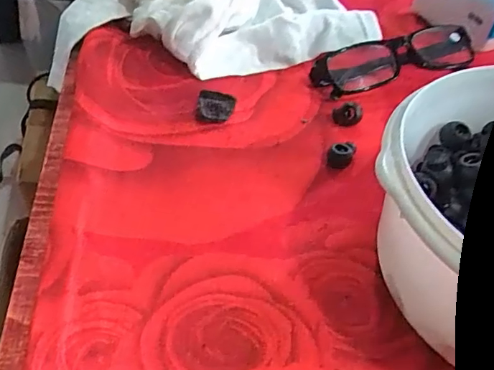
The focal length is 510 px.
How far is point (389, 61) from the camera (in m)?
0.37
